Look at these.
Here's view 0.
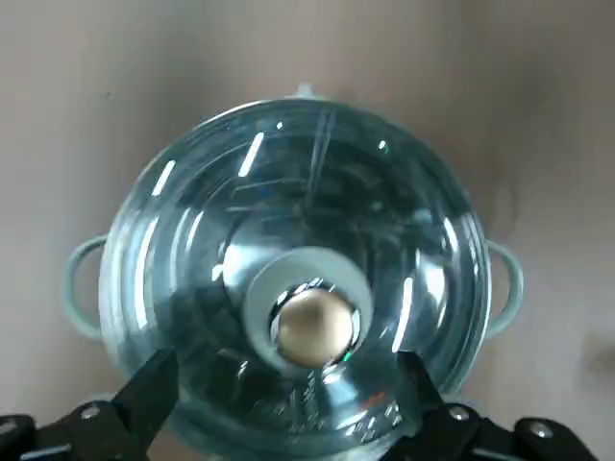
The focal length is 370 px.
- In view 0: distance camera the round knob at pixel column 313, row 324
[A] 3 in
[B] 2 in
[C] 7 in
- [C] 7 in
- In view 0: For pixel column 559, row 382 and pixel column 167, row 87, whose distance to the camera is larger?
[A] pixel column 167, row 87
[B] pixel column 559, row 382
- [B] pixel column 559, row 382
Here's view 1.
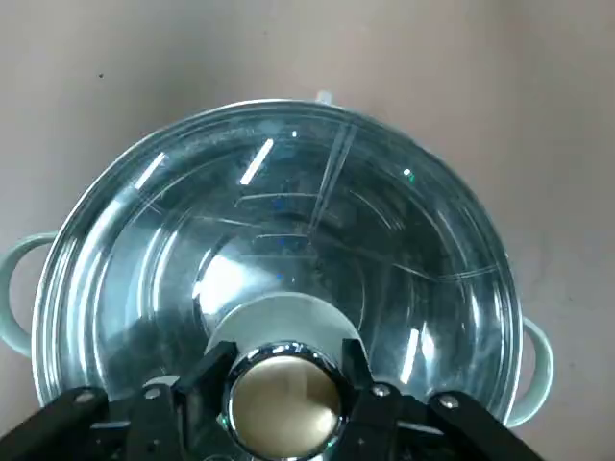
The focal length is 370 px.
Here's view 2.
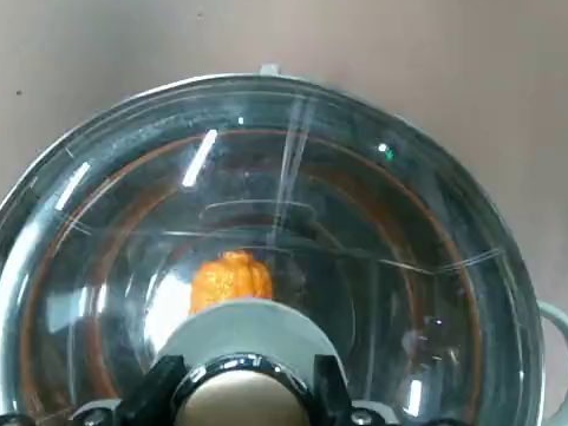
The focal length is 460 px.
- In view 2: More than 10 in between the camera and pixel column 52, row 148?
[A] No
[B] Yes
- [A] No
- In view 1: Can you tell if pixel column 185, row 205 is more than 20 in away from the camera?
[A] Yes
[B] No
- [B] No
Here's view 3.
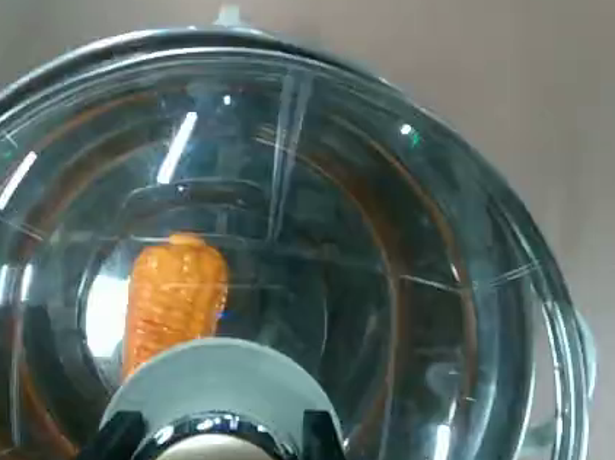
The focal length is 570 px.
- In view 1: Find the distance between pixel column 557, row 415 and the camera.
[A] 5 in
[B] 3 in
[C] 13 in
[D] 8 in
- [C] 13 in
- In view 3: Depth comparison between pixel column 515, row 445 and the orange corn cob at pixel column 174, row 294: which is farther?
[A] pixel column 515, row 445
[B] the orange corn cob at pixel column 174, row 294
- [B] the orange corn cob at pixel column 174, row 294
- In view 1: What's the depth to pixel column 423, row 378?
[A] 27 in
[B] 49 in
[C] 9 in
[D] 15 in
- [C] 9 in
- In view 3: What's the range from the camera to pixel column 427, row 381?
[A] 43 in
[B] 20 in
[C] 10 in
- [C] 10 in
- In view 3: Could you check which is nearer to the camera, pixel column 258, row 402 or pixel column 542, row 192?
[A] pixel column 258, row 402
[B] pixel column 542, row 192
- [A] pixel column 258, row 402
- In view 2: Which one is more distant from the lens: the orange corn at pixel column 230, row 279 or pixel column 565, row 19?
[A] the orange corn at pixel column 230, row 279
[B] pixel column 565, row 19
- [B] pixel column 565, row 19
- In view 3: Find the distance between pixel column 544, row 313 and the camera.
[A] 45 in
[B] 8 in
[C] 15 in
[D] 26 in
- [B] 8 in
